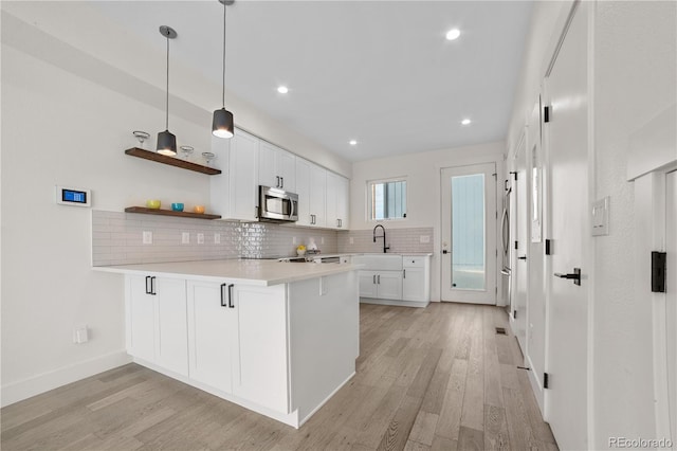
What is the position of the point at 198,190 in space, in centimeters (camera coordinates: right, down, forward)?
(-158, -40, 331)

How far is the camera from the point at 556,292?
5.24 ft

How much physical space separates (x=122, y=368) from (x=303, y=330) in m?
1.92

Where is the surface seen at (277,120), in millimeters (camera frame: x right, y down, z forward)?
(-833, -1442, 4031)

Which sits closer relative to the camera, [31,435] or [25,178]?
[31,435]

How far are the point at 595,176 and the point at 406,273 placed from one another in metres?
3.97

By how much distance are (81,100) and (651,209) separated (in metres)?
3.44

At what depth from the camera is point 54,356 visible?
2.21 m

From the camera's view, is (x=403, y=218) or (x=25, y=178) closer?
(x=25, y=178)

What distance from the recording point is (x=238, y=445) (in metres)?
1.56

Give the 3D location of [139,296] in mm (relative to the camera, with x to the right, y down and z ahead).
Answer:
(-1687, 604, 2490)

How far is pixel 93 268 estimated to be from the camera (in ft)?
7.98

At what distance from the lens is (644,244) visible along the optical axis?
73cm

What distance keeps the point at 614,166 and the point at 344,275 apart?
1665 mm

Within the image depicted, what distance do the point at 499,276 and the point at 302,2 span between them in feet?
15.3

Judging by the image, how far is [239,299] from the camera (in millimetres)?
1819

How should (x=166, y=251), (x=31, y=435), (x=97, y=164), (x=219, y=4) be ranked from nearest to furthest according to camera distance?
(x=31, y=435) < (x=219, y=4) < (x=97, y=164) < (x=166, y=251)

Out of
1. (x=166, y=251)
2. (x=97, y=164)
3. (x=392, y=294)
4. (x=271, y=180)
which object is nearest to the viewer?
(x=97, y=164)

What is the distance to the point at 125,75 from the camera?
2438 millimetres

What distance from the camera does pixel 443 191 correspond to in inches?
211

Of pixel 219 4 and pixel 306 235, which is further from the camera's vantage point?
pixel 306 235

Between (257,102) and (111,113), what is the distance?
148 centimetres

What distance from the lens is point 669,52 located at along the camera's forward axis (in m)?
0.62
